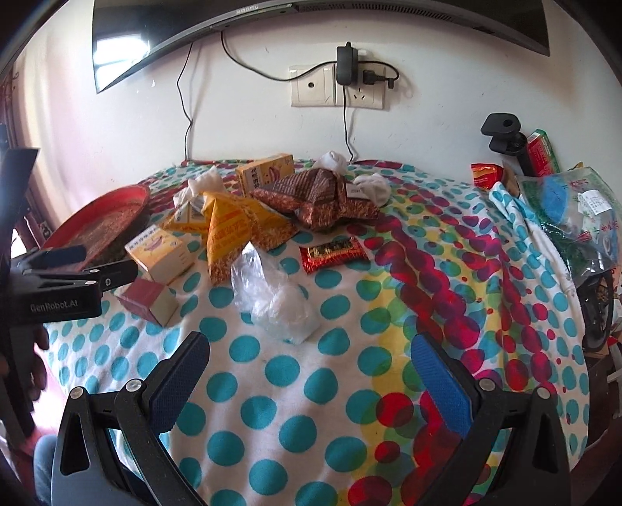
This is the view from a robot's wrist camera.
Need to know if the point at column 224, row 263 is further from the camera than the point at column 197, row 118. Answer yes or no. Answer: No
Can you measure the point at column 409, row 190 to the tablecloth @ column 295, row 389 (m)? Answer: 0.324 m
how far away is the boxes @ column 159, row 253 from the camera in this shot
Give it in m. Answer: 0.208 m
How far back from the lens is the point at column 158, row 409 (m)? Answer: 0.057 m
